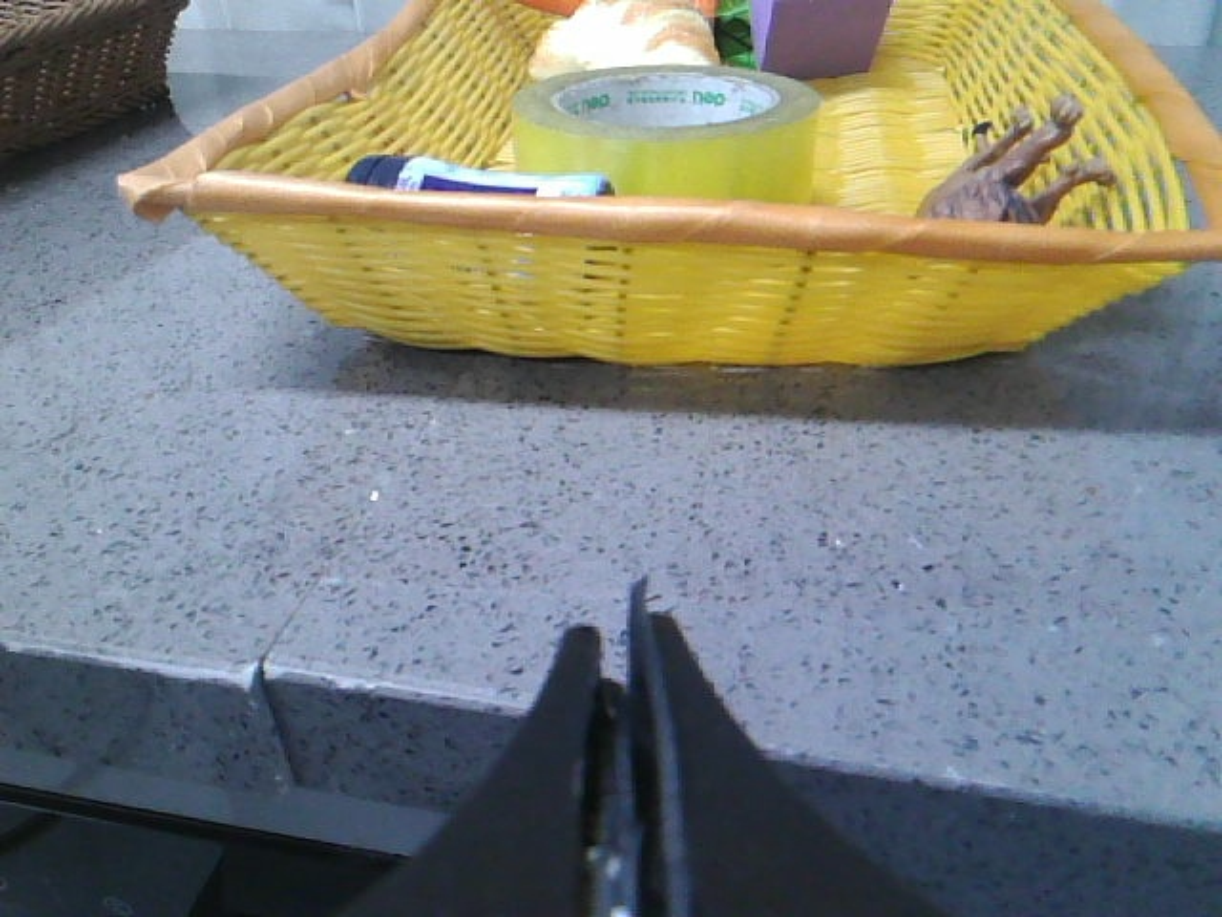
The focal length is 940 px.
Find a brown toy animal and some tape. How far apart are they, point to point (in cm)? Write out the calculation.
Brown toy animal: at (982, 190), depth ≈ 27.6 cm
Tape: at (673, 132), depth ≈ 30.2 cm
Difference in the image plane ≈ 9.2 cm
Depth difference = 30.2 − 27.6 = 2.6 cm
Straight-line distance = √(difference in the image plane² + depth difference²) = √(9.2² + 2.6²) = 9.6 cm
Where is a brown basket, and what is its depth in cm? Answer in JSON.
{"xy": [83, 62], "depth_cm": 49.1}
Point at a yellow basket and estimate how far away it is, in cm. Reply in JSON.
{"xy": [842, 277], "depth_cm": 24.2}
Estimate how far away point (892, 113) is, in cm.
46.1
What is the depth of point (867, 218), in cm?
22.8
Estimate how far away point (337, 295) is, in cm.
27.9
